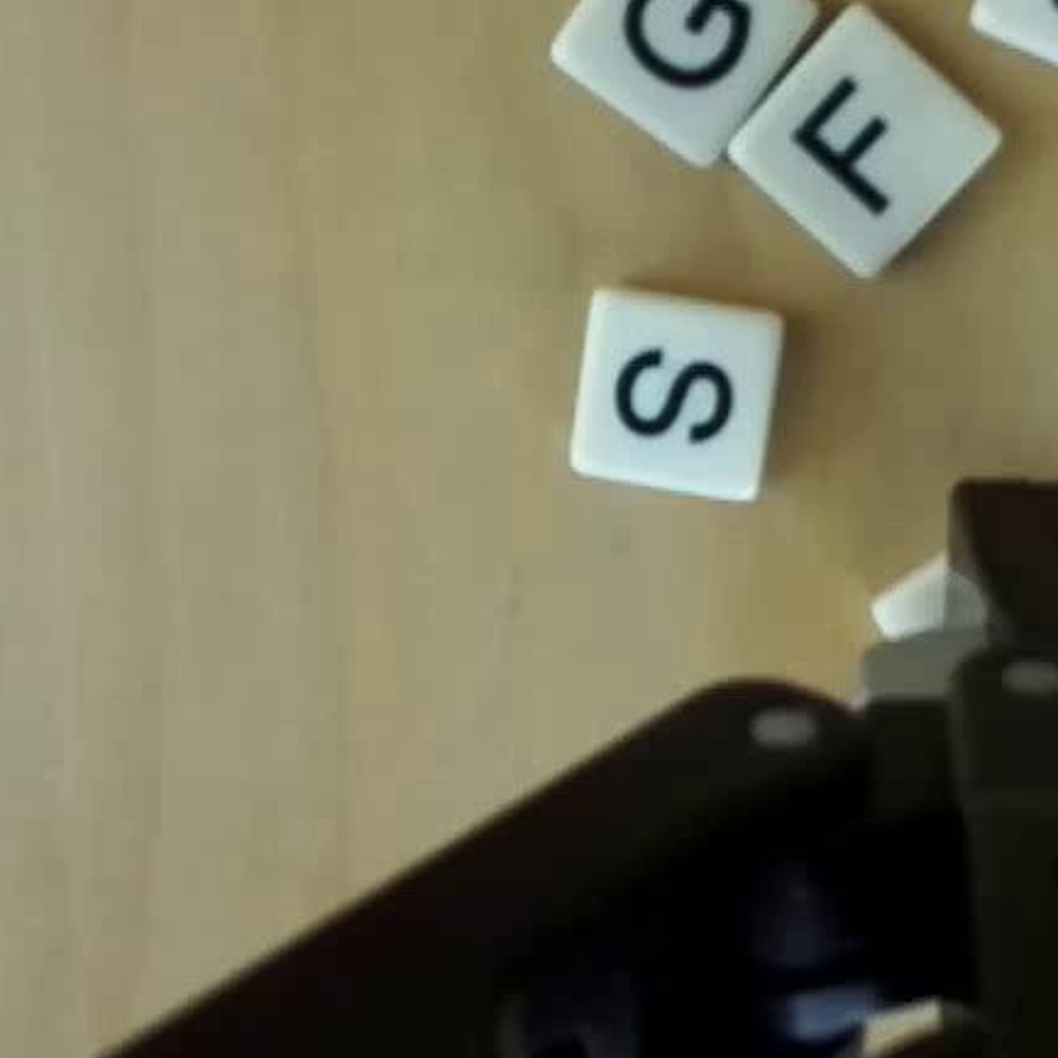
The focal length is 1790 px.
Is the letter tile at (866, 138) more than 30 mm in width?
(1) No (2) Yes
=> (1) No
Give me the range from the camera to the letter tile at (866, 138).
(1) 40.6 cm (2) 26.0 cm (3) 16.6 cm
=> (3) 16.6 cm
